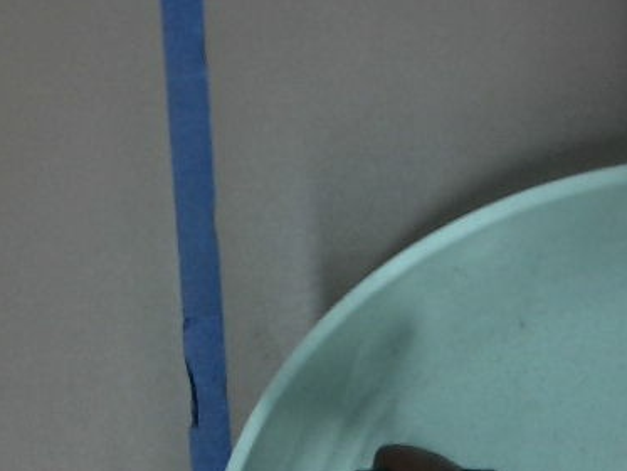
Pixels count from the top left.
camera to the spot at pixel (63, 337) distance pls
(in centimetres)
~19.3cm.
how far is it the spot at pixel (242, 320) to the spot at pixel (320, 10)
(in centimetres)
~7.1cm.
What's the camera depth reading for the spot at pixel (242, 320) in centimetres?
~18.1cm.
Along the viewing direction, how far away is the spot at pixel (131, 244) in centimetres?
~18.5cm.
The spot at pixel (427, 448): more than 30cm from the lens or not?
Nope.
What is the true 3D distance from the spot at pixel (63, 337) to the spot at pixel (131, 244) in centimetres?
~3.0cm.
